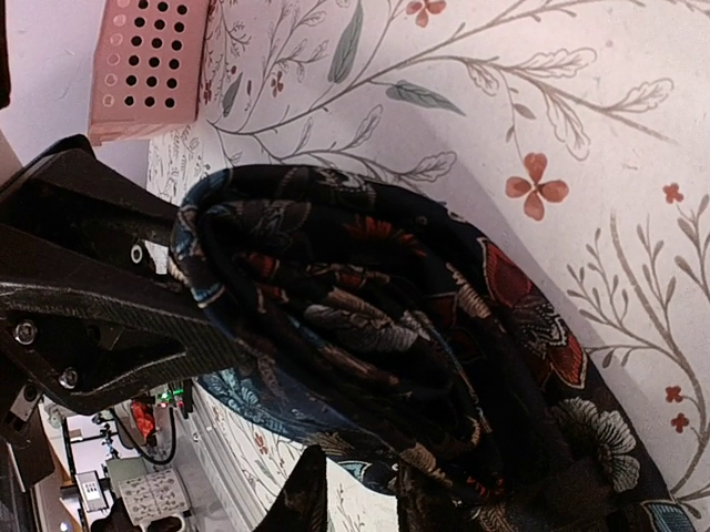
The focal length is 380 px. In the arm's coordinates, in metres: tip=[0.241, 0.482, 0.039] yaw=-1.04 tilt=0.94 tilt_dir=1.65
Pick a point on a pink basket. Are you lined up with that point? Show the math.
Pink basket: at (149, 50)
Going straight down, the gripper lands at: (421, 427)
Error right in the image ≈ -0.196 m
Error up in the image ≈ 0.198 m
Image right, in the arm's axes = (cos(yaw), sin(yaw)) = (cos(-1.04), sin(-1.04)) = (0.506, -0.862)
Image up, in the arm's axes = (-sin(yaw), cos(yaw)) = (0.862, 0.506)
Move = error right × image right + error up × image up = -0.196 × (0.506, -0.862) + 0.198 × (0.862, 0.506) = (0.071, 0.269) m
Goal = tip + move = (0.241, 0.482) + (0.071, 0.269) = (0.312, 0.751) m
Distance to move = √(0.071² + 0.269²) = 0.278 m
Lined up (within 0.02 m)? 0.278 ≥ 0.02, so no
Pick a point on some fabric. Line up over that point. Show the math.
Fabric: at (405, 354)
Going straight down, the gripper lands at: (421, 427)
Error right in the image ≈ 0.017 m (measured parallel to the ground, though from here the point appears left of the landing spot)
Error up in the image ≈ 0.034 m
Image right, in the arm's axes = (cos(yaw), sin(yaw)) = (cos(-1.04), sin(-1.04)) = (0.506, -0.862)
Image up, in the arm's axes = (-sin(yaw), cos(yaw)) = (0.862, 0.506)
Move = error right × image right + error up × image up = 0.017 × (0.506, -0.862) + 0.034 × (0.862, 0.506) = (0.038, 0.003) m
Goal = tip + move = (0.241, 0.482) + (0.038, 0.003) = (0.279, 0.485) m
Distance to move = √(0.038² + 0.003²) = 0.038 m
Lined up to begin with (within 0.02 m)? 0.038 ≥ 0.02, so no
